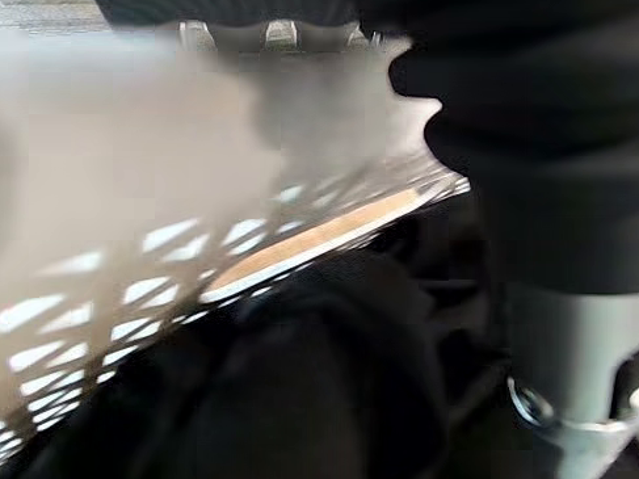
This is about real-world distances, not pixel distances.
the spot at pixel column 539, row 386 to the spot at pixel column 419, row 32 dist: 6.9 cm
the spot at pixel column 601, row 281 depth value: 6.4 cm
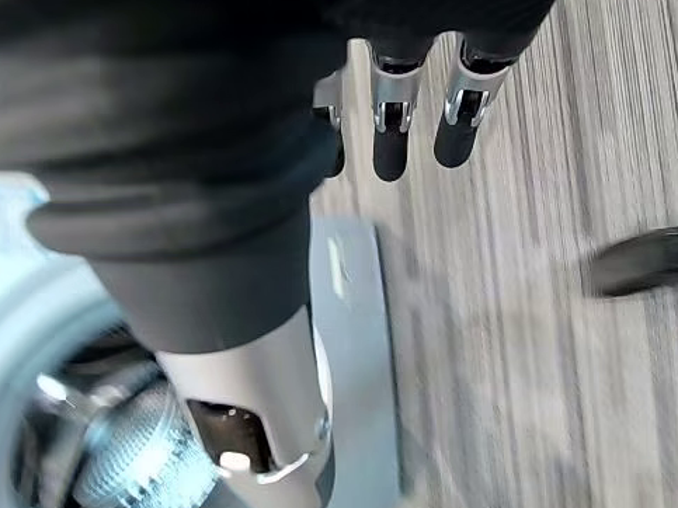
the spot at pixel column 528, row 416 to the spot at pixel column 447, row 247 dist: 29.7 cm
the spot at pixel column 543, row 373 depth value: 64.2 cm
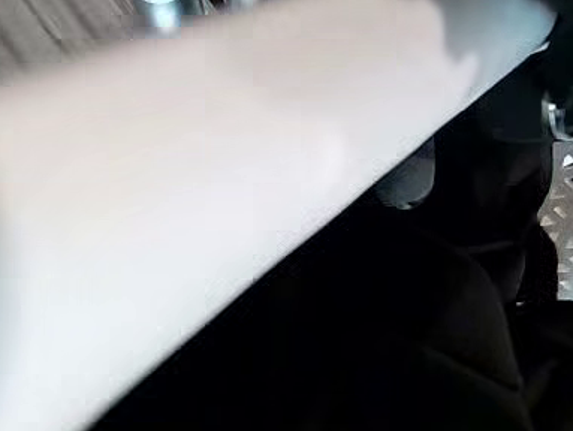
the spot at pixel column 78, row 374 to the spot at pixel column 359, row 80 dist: 5.0 cm
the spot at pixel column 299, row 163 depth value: 6.2 cm
